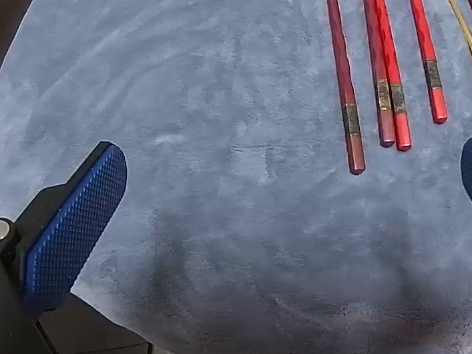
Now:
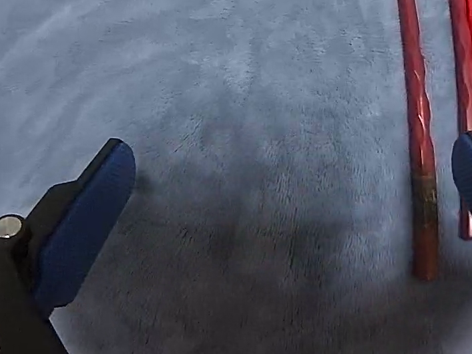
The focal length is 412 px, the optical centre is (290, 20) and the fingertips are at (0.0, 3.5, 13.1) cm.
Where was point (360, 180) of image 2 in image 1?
[306, 112]
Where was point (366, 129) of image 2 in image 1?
[308, 81]
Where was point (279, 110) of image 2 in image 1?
[253, 75]
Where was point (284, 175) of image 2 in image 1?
[258, 113]
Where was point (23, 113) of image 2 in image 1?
[87, 100]
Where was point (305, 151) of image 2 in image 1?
[271, 97]
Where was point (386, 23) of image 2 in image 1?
[320, 19]
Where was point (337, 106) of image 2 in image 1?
[289, 70]
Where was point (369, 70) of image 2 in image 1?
[309, 47]
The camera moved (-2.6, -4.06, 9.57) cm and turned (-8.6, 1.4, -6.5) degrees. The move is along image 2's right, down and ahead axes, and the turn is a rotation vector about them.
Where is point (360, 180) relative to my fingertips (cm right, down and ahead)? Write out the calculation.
Match in image 1: (306, 112)
Lens distortion: large, but it mostly cancels out here
Without the rotation = (306, 112) rotated by (8.6, -1.4, 6.5) degrees = (289, 49)
Disparity in y = 49 − 180 = -131 px
Pixels from centre = 49 − 20 = 29 px
Depth = (focal length × move down − pixels from centre × move ahead) ÷ disparity = (412 × (-4.06) − 29 × 9.57) ÷ (-131) = (-1672.72 − 277.53) ÷ (-131) = -1950.25 ÷ (-131) = 14.9 cm
Right of the camera ≈ 2.7 cm
Down from the camera ≈ 6.2 cm
From the fingertips = (right, down, depth) − fingertips = (2.7, 6.2, 14.9) − (0.0, 3.5, 13.1) = (2.7, 2.7, 1.8) cm
Between the fingers? no
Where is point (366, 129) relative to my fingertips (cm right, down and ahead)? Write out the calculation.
Match in image 1: (308, 81)
Lens distortion: small
Without the rotation = (308, 81) rotated by (8.6, -1.4, 6.5) degrees = (294, 20)
Disparity in y = 20 − 129 = -109 px
Pixels from centre = 20 − 20 = 0 px
Depth = (focal length × move down − pixels from centre × move ahead) ÷ disparity = (412 × (-4.06) − 0 × 9.57) ÷ (-109) = (-1672.72 − 0) ÷ (-109) = -1672.72 ÷ (-109) = 15.3 cm
Right of the camera ≈ 2.9 cm
Down from the camera ≈ 4.2 cm
From the fingertips = (right, down, depth) − fingertips = (2.9, 4.2, 15.3) − (0.0, 3.5, 13.1) = (2.9, 0.7, 2.2) cm
Between the fingers? no
